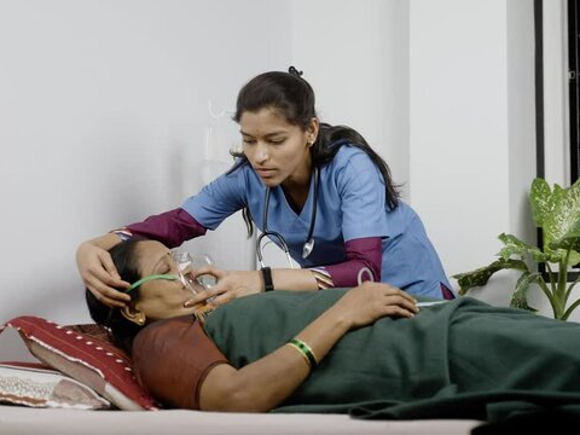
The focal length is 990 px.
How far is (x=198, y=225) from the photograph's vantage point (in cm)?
277

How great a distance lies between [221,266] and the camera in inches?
131

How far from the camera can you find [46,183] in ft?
8.46

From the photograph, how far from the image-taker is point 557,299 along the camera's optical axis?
3369 millimetres

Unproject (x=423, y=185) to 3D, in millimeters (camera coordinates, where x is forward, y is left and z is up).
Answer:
(3613, -489, 117)

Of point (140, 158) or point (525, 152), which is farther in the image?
point (525, 152)

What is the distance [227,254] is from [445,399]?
1.88 m

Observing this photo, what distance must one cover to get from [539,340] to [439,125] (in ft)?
6.39

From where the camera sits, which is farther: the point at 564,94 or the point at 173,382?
the point at 564,94

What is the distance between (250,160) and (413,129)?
1.29 meters

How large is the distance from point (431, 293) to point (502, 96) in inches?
41.8

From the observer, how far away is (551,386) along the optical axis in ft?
5.58

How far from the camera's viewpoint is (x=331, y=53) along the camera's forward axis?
381 centimetres

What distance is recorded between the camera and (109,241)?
2409mm

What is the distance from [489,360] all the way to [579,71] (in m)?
2.33

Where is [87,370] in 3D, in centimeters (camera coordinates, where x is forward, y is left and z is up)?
(195, 40, -30)

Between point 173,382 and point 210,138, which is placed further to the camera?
point 210,138

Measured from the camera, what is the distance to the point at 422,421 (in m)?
1.51

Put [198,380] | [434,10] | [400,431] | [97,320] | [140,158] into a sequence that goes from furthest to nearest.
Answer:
[434,10]
[140,158]
[97,320]
[198,380]
[400,431]

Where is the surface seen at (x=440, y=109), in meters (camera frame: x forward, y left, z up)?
(3.61, -0.55, 0.40)

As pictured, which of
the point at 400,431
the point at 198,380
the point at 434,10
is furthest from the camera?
the point at 434,10

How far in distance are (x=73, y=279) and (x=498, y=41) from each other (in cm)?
178

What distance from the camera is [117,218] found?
284 cm
